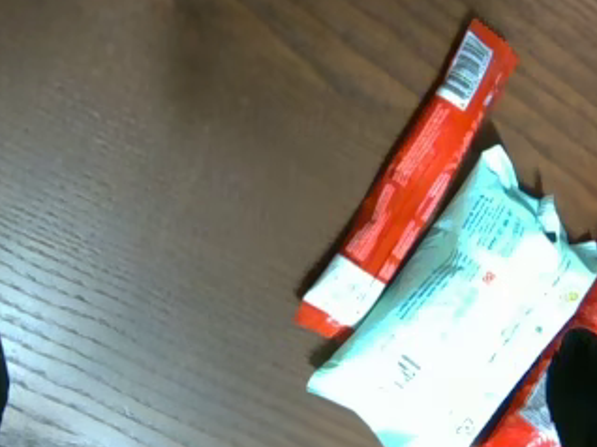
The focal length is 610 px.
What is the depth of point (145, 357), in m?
0.260
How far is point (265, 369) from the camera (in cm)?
27.0
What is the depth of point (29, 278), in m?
0.250
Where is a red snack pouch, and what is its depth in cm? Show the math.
Pixel: (408, 192)
Opposite edges: (322, 334), (500, 40)
Apparent size = sqrt((500 - 322)^2 + (334 - 40)^2) = 344 px
Actual size ≈ 15.4 cm
Distance from the camera = focal length * actual size / apparent size = 610 * 15.4 / 344 = 27.3 cm
